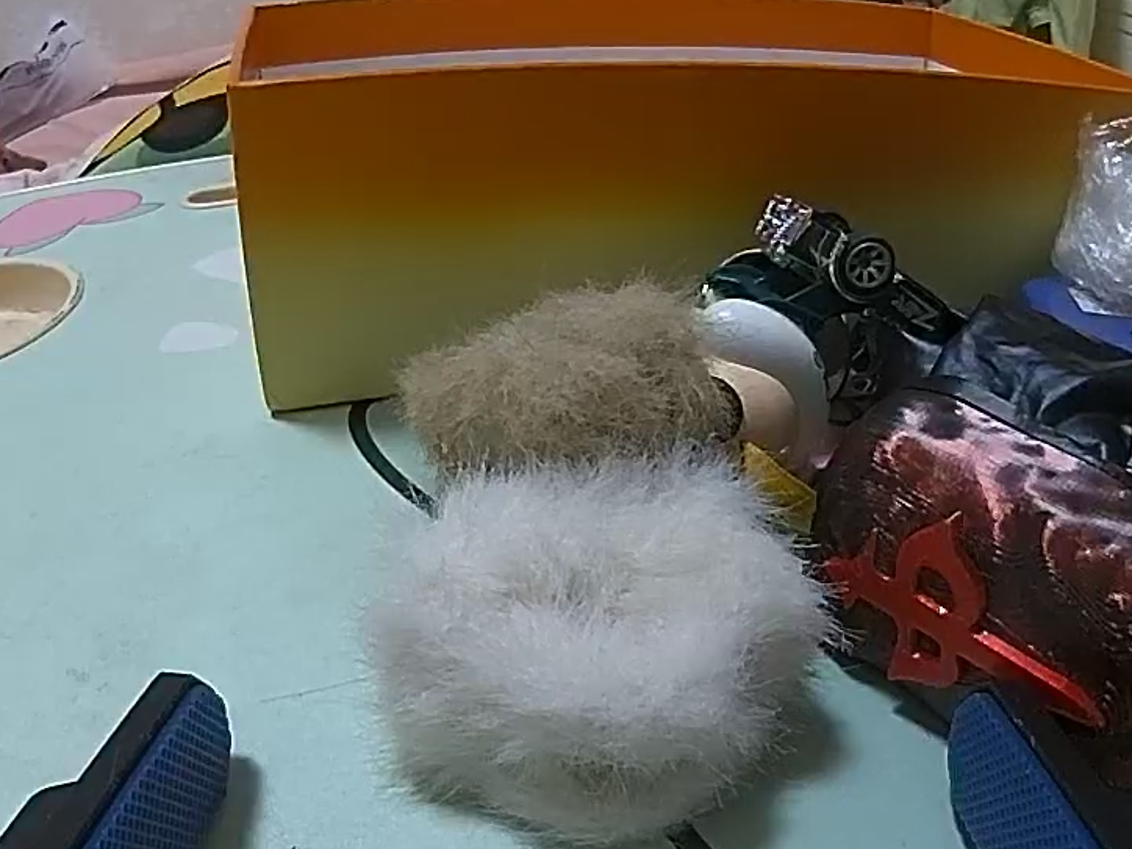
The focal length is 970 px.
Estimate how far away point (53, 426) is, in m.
0.18
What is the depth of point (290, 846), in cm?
10.6
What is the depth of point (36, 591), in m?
0.14
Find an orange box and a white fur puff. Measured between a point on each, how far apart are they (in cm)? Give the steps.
Orange box: at (669, 194), depth ~ 18.3 cm
White fur puff: at (591, 648), depth ~ 10.1 cm
Gap across the image ~ 7.0 cm
Depth gap = 18.3 - 10.1 = 8.2 cm
Total distance = sqrt(gap across the image**2 + depth gap**2) = sqrt(7.0**2 + 8.2**2) = 10.8 cm
